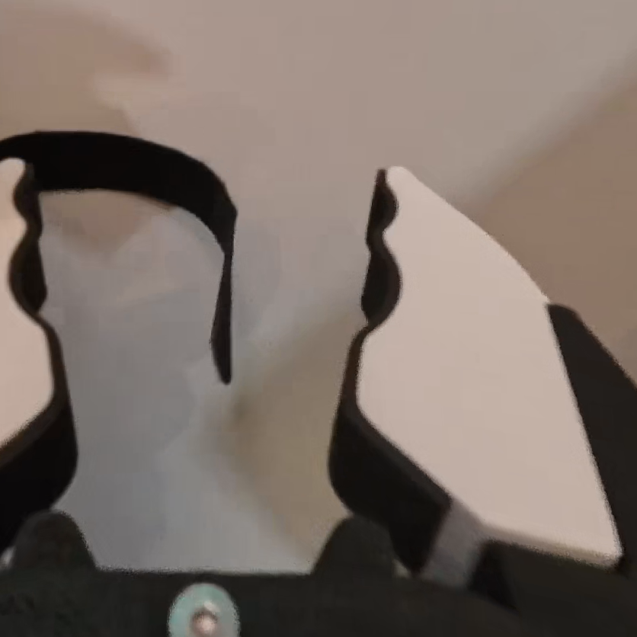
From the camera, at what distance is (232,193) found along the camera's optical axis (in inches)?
7.26

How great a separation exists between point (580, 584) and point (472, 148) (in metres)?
0.164

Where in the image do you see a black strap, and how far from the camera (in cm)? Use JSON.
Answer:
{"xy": [126, 160], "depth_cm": 17.2}

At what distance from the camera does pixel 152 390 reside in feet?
0.603

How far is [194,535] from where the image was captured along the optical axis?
7.60 inches

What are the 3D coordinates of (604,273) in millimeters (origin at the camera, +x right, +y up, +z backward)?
(93, 20, -228)

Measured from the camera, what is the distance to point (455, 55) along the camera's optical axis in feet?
0.664

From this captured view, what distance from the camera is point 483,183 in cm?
21.1

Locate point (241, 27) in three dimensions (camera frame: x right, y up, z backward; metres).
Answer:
(-0.024, 0.093, -0.178)

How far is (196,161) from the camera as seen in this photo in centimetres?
17.9

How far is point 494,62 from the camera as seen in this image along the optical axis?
20.7cm

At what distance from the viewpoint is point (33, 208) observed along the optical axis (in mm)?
108
